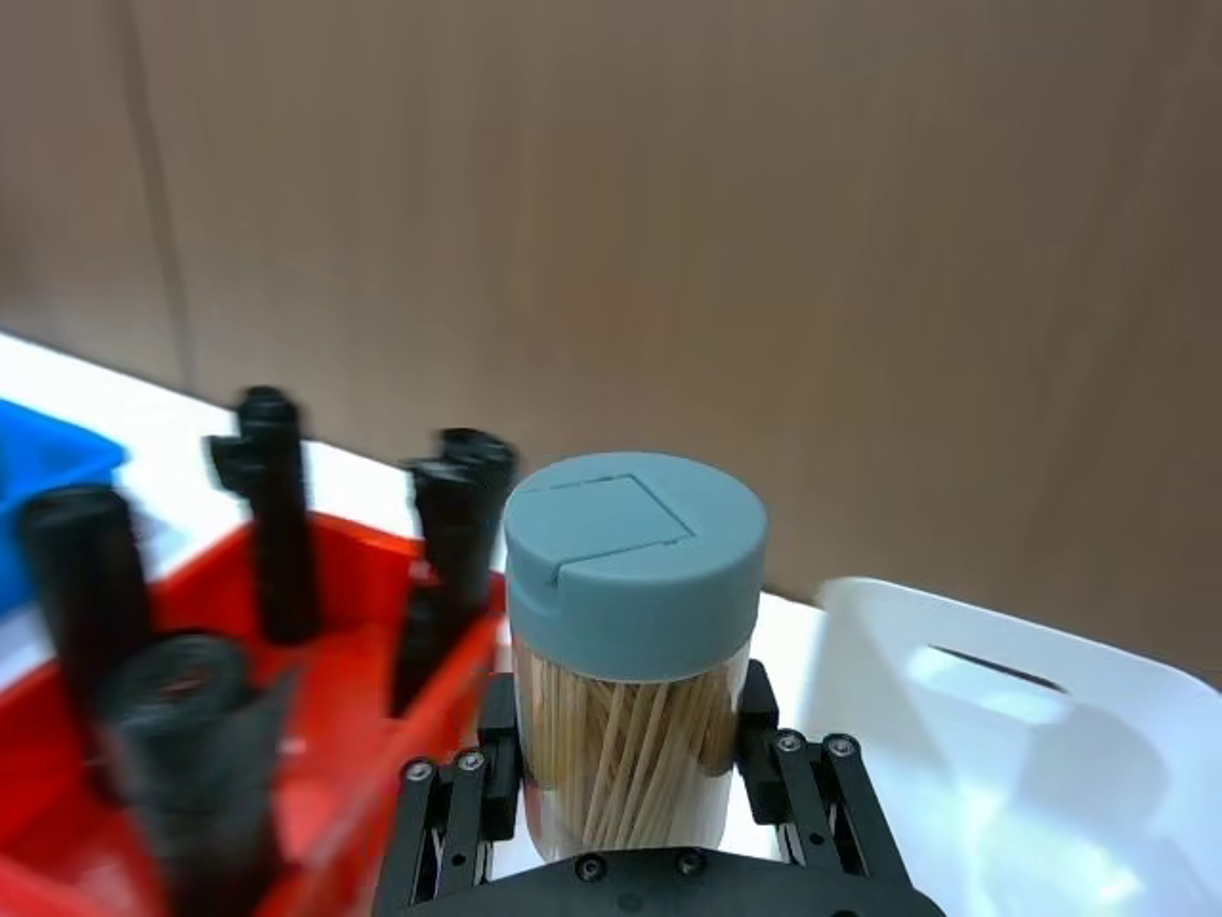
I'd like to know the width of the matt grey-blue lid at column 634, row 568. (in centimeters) roughly 4.1 cm
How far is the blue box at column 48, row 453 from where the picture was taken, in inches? roughly 20.8 in
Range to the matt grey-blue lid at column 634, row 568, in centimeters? roughly 11.1 cm
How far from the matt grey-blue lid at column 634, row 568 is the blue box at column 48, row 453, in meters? roughly 0.580 m
